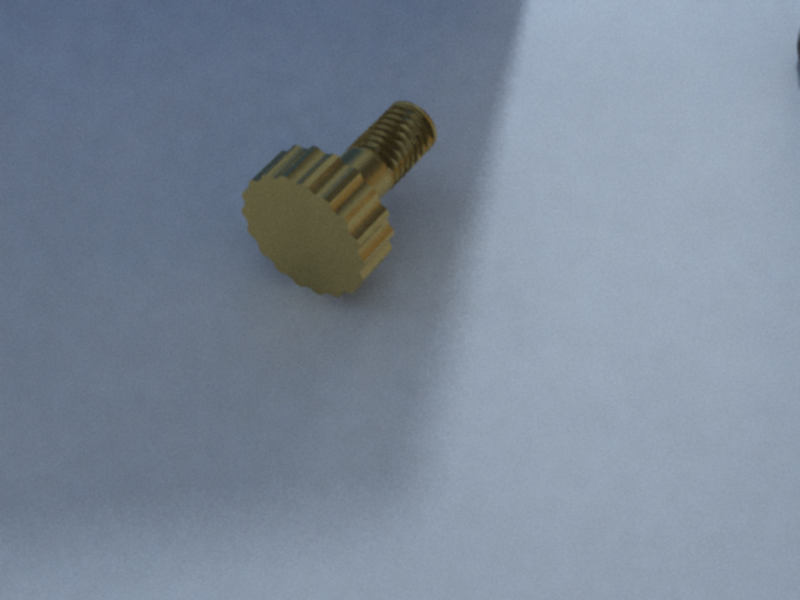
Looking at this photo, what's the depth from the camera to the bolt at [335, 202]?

About 0.452m

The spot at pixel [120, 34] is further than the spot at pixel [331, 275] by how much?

About 0.086m

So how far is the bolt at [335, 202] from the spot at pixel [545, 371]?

About 0.067m

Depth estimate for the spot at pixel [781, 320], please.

About 0.469m

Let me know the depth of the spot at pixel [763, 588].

About 0.413m

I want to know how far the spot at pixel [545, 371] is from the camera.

About 0.459m

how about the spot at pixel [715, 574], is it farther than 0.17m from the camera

Yes

